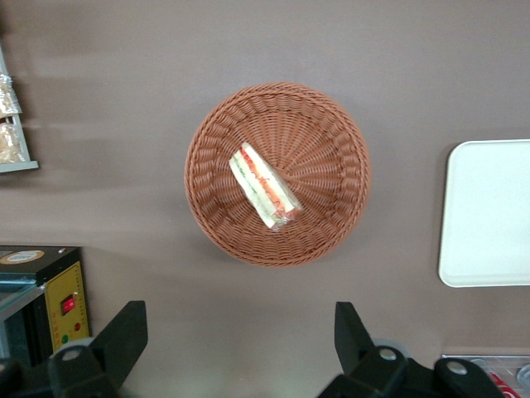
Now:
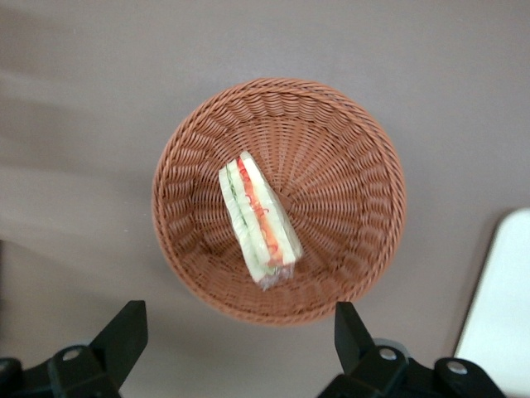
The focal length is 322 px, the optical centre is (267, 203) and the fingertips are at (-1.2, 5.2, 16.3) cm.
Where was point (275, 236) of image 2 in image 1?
[277, 195]
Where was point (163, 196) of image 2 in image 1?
[193, 186]
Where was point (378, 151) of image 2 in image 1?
[339, 121]
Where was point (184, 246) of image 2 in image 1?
[215, 221]
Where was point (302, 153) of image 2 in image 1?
[286, 135]
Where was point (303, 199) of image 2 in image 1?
[294, 168]
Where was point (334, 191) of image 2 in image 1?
[316, 157]
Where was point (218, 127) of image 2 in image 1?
[222, 129]
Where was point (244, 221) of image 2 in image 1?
[254, 190]
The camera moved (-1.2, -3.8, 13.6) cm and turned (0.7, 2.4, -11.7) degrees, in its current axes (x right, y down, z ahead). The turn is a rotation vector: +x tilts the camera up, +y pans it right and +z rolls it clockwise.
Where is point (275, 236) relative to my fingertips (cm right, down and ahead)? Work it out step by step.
In image 1: (277, 195)
Lens distortion: small
Corrected for the turn = (277, 195) rotated by (-0.7, -2.4, 11.7) degrees = (265, 200)
Shift in y = 200 − 236 = -36 px
Pixels from centre = 200 − 203 = -3 px
Depth = (focal length × move down − pixels from centre × move ahead) / shift = (322 × (-3.8) − (-3) × 13.6) / (-36) = (-1223.6 − (-40.8)) / (-36) = -1182.8 / (-36) = 32.9 cm
Right of the camera = (x − centre x) × depth / focal length = (275 − 267) × 32.9 / 322 = 0.8 cm
Down from the camera = (y − centre y) × depth / focal length = (236 − 203) × 32.9 / 322 = 3.4 cm
Offset = (right, down, depth) − fingertips = (0.8, 3.4, 32.9) − (-1.2, 5.2, 16.3) = (2.0, -1.8, 16.6) cm
Would the fingertips close on that exact spot? no
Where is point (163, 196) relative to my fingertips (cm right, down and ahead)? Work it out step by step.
In image 1: (193, 186)
Lens distortion: small
Corrected for the turn = (193, 186) rotated by (-0.7, -2.4, 11.7) degrees = (183, 174)
Shift in y = 174 − 196 = -22 px
Pixels from centre = 174 − 203 = -29 px
Depth = (focal length × move down − pixels from centre × move ahead) / shift = (322 × (-3.8) − (-29) × 13.6) / (-22) = (-1223.6 − (-394.4)) / (-22) = -829.2 / (-22) = 37.7 cm
Right of the camera = (x − centre x) × depth / focal length = (163 − 267) × 37.7 / 322 = -12.2 cm
Down from the camera = (y − centre y) × depth / focal length = (196 − 203) × 37.7 / 322 = -0.8 cm
Offset = (right, down, depth) − fingertips = (-12.2, -0.8, 37.7) − (-1.2, 5.2, 16.3) = (-11.0, -6.0, 21.4) cm
Would the fingertips close on that exact spot? no
